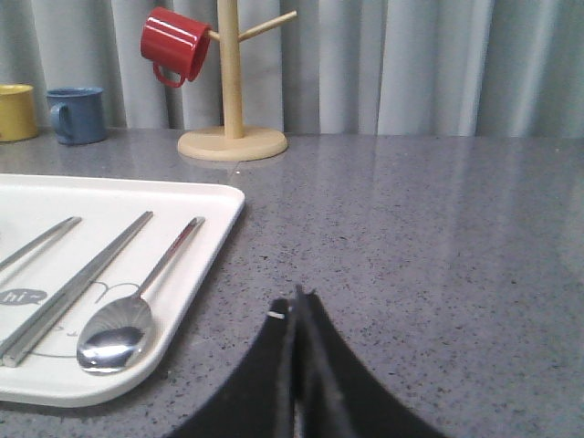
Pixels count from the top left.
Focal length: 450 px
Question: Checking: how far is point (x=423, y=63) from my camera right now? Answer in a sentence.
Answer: The estimated depth of point (x=423, y=63) from the camera is 64.1 cm.

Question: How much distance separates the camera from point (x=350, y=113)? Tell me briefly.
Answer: The depth at point (x=350, y=113) is 68.8 cm.

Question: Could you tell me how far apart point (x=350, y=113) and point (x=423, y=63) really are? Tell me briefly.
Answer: The estimated distance from point (x=423, y=63) to point (x=350, y=113) is 12.3 cm.

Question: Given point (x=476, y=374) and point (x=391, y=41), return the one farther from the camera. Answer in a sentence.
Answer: Of point (x=476, y=374) and point (x=391, y=41), the one farther from the camera is point (x=391, y=41).

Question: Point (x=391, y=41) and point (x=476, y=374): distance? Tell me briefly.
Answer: The estimated distance from point (x=476, y=374) to point (x=391, y=41) is 50.8 cm.

